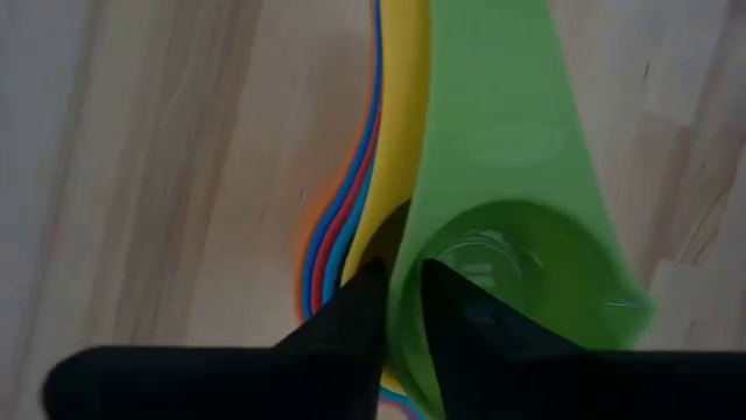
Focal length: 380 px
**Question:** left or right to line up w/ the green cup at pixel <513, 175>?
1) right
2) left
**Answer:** 1

